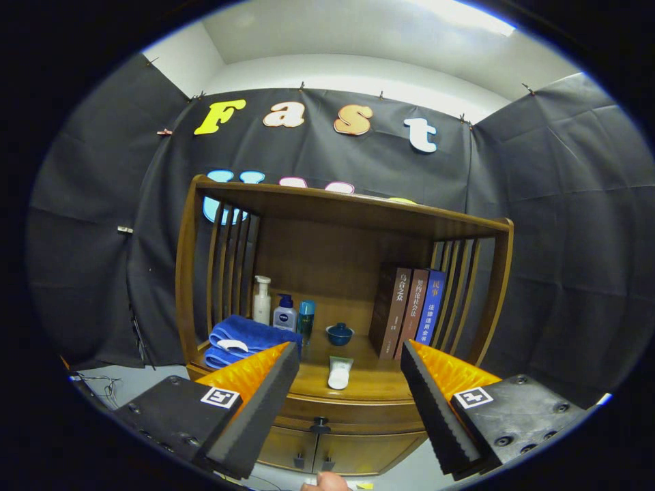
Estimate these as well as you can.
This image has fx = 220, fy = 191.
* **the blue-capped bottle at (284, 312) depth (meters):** 0.553
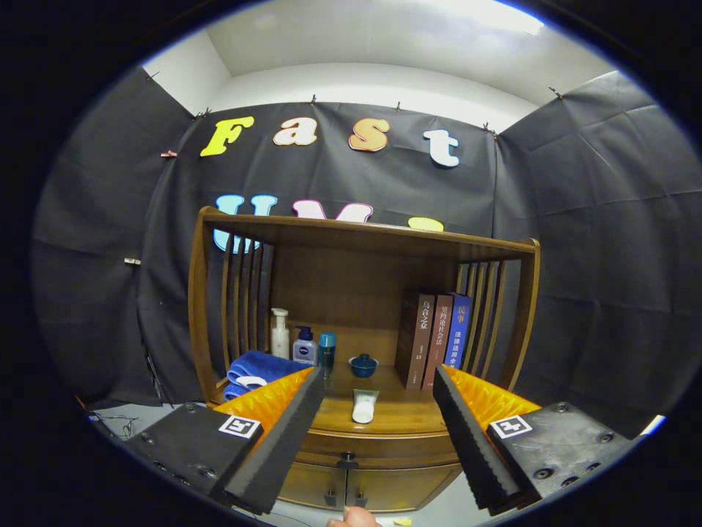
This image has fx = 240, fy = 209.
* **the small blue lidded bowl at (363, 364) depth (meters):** 0.538
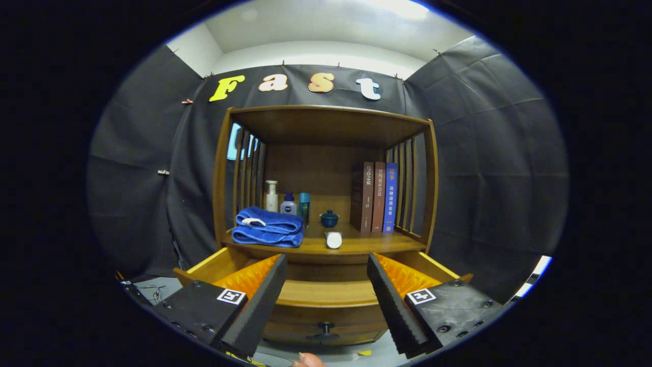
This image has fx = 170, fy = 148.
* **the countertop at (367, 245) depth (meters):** 0.408
